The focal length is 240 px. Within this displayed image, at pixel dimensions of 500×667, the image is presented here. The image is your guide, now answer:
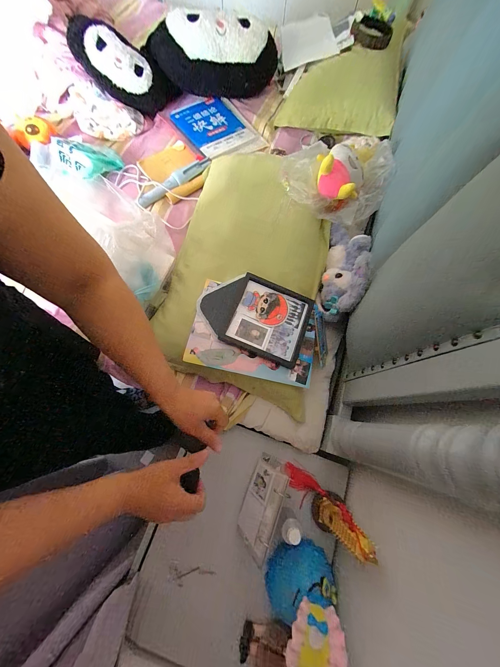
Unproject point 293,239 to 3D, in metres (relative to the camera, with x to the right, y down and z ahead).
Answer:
(0.110, -0.239, 0.616)

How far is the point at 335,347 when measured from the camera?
0.60m

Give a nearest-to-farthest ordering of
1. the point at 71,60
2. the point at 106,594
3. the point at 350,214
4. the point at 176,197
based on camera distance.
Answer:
the point at 106,594, the point at 350,214, the point at 176,197, the point at 71,60

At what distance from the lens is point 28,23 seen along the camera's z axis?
83.1 centimetres

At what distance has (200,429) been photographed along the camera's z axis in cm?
36.3

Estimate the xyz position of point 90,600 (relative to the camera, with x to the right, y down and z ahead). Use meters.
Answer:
(-0.261, 0.436, 0.396)

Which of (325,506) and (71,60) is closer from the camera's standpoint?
(325,506)

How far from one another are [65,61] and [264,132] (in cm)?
71.4

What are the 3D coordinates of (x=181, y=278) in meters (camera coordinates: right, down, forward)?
(-0.169, -0.136, 0.595)

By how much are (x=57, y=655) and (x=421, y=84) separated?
1.09 m

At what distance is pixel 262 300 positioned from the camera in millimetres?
532

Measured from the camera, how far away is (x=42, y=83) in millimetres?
858

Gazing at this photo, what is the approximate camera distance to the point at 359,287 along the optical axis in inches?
18.37

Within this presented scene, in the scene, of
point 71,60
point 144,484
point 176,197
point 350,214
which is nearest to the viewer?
point 144,484

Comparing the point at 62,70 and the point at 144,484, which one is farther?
the point at 62,70

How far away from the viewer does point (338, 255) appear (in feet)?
1.99

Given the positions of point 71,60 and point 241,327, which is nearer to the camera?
point 241,327

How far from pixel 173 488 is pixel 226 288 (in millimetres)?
375

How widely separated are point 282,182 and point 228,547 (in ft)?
2.81

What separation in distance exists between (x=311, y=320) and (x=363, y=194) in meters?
0.35

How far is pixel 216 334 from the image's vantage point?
0.51 metres

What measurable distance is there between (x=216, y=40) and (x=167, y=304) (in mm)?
976

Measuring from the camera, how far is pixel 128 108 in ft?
2.73
